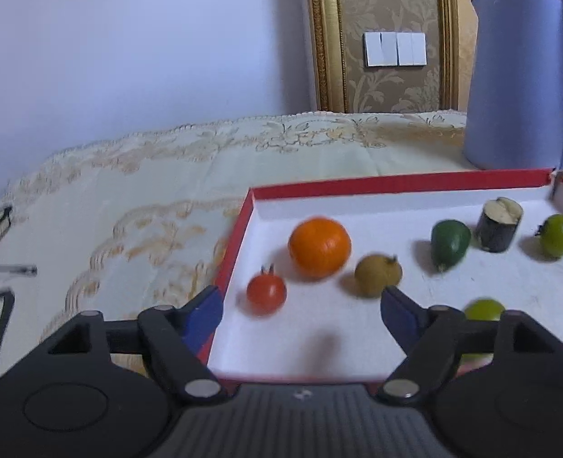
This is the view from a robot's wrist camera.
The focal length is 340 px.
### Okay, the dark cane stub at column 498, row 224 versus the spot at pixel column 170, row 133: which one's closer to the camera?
The dark cane stub at column 498, row 224 is nearer.

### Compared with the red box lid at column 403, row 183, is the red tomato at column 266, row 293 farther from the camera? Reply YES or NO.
NO

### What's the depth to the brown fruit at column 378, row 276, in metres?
That's 0.204 m.

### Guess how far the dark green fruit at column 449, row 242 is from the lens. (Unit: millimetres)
Around 216 mm.

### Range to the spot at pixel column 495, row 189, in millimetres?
It's 274 mm away.

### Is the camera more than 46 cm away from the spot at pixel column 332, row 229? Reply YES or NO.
NO

